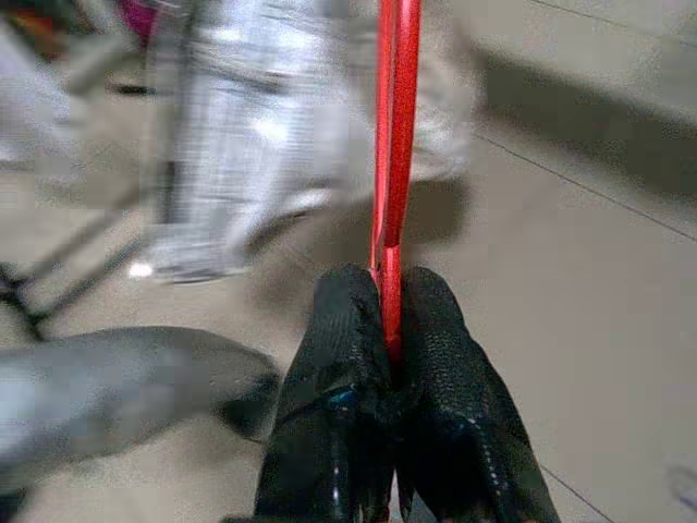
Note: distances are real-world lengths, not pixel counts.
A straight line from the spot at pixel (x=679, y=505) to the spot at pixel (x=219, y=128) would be 81.4 centimeters long.
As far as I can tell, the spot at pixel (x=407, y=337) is 7.2 centimeters from the camera.
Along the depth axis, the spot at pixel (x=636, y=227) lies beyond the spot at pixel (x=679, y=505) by 25.3 centimeters.
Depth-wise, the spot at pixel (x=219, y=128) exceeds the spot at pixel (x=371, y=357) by 25.1 centimeters.
